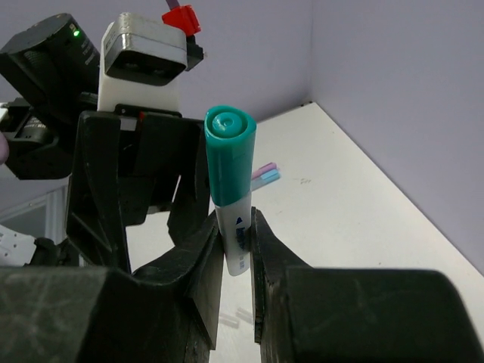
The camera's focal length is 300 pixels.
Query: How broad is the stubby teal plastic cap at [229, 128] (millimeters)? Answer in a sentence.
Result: That'd be about 11 millimeters.
